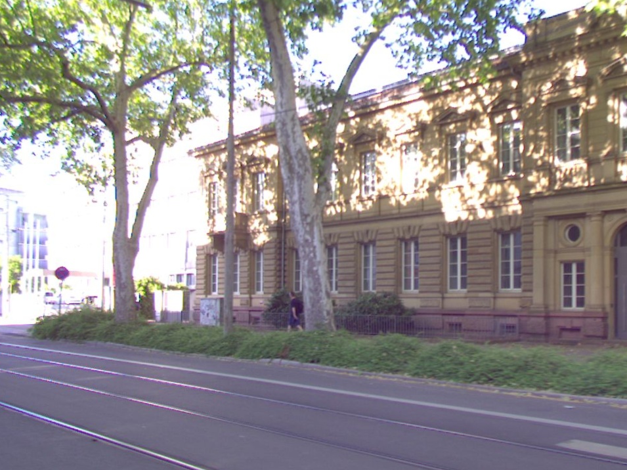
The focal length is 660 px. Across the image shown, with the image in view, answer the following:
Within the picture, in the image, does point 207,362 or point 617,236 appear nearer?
point 207,362

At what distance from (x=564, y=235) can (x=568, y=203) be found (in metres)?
1.17

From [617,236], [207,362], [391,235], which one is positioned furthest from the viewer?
[391,235]

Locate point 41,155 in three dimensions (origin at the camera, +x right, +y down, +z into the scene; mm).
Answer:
(-11707, -3285, 29860)

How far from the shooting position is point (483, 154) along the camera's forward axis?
25.7 m

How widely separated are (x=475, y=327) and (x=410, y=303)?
367cm

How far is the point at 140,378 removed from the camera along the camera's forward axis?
40.7 feet

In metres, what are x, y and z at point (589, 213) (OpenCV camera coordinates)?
(9.19, -0.70, 21.14)

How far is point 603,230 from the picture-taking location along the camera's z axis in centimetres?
2093

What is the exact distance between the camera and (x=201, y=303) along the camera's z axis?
128 feet

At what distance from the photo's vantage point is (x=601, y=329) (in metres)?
20.4

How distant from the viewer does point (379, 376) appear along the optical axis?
13.2 m

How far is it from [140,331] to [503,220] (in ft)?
45.1

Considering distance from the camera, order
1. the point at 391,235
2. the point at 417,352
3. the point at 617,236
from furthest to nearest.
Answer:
1. the point at 391,235
2. the point at 617,236
3. the point at 417,352

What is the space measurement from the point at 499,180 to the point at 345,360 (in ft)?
43.4

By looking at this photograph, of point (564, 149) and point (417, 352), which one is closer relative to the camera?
point (417, 352)

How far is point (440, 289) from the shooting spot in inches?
1050

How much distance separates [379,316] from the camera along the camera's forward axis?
989 inches

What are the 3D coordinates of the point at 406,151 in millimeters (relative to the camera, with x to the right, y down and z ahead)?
(4261, -3649, 29555)

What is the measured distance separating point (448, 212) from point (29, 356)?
16.2m

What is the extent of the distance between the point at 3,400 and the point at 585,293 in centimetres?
2102

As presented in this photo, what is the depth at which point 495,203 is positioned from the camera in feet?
81.5

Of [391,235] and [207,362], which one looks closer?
[207,362]
